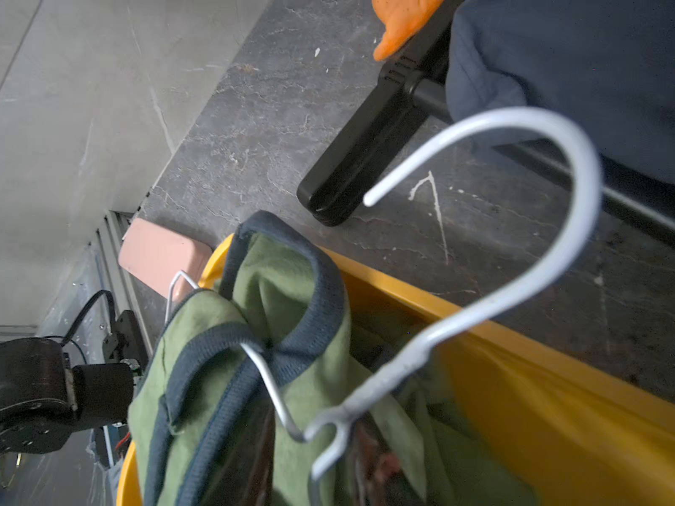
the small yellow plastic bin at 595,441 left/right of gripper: right
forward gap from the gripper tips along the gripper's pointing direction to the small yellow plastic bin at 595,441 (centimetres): 2.2
